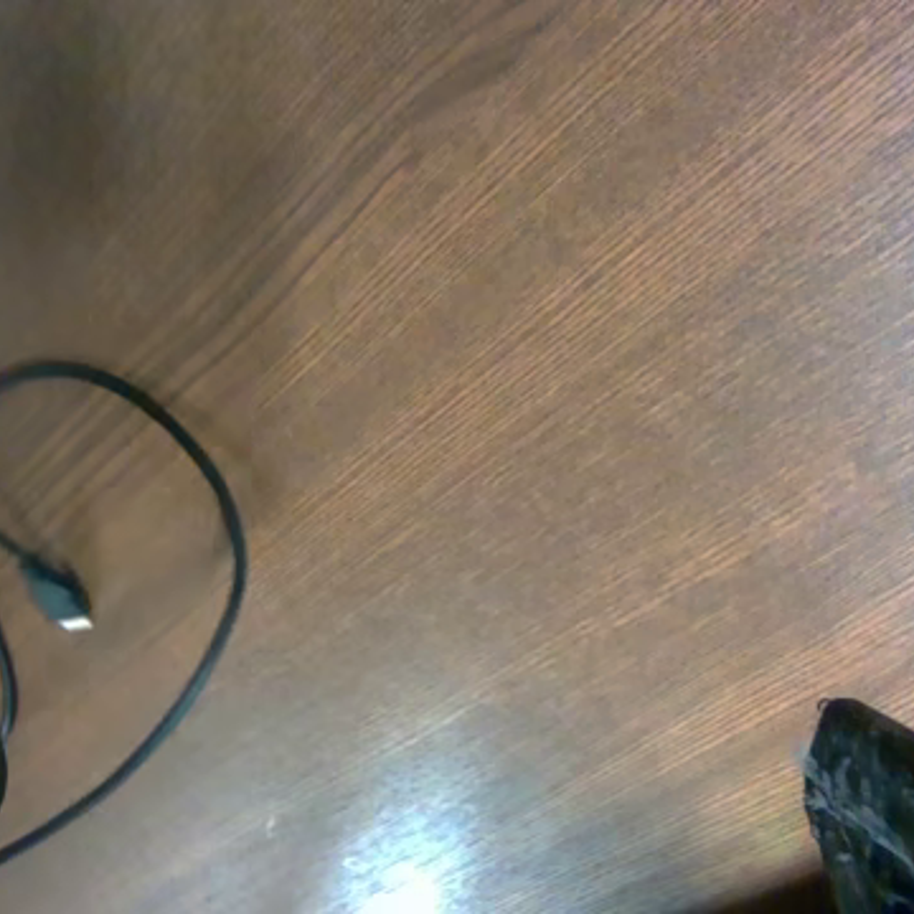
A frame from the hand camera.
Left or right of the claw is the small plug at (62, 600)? Pretty sure it's left.
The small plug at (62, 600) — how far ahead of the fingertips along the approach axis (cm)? Looks like 27.0 centimetres.
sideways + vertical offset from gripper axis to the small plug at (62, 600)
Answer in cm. It's 17.4 centimetres to the left and 16.6 centimetres down.
